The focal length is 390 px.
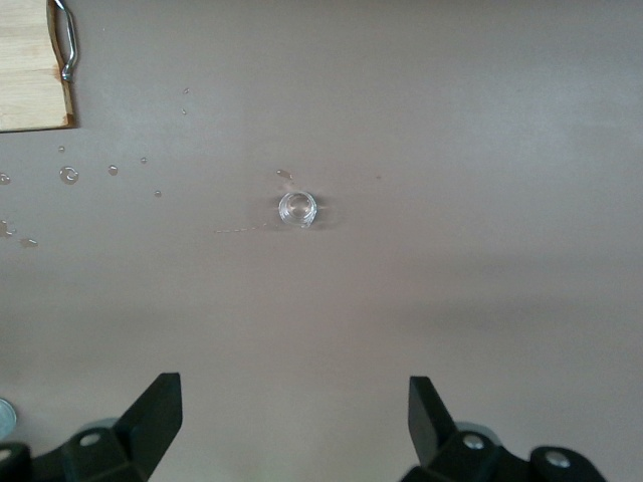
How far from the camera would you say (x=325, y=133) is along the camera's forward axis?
54.9cm

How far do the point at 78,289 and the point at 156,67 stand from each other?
1.147ft

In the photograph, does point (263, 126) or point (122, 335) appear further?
point (122, 335)

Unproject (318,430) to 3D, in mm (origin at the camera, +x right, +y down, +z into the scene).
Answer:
(-8, 308, 634)

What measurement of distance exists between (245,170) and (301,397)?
1.203 feet

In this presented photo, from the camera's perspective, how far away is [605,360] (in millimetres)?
614

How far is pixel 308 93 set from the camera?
540 mm

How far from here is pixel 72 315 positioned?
59.8cm

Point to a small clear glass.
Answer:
(296,209)

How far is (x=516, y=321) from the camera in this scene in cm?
60.1

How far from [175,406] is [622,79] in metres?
0.678

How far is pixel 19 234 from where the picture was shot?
0.574 metres

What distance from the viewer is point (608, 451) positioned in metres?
0.643

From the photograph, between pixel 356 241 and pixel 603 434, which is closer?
pixel 356 241

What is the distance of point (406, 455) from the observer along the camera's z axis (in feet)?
2.110

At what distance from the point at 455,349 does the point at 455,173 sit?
274 mm

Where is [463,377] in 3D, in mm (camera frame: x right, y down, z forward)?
(223, 215, 618)

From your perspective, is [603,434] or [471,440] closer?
[471,440]
